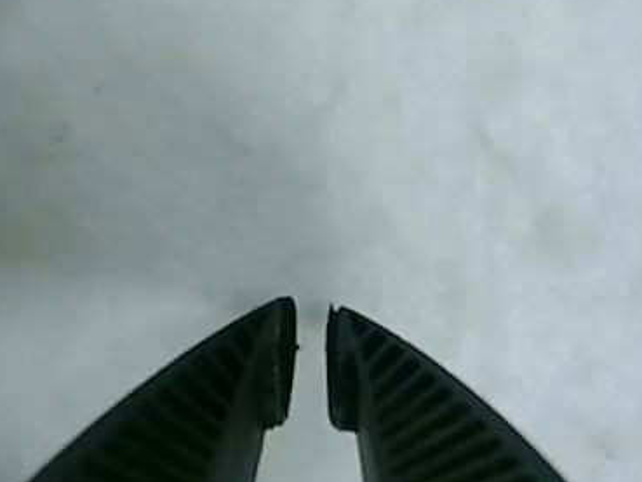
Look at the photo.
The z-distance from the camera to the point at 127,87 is 126 millimeters.
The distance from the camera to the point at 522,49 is 120 millimeters.
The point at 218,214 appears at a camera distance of 134 millimeters.
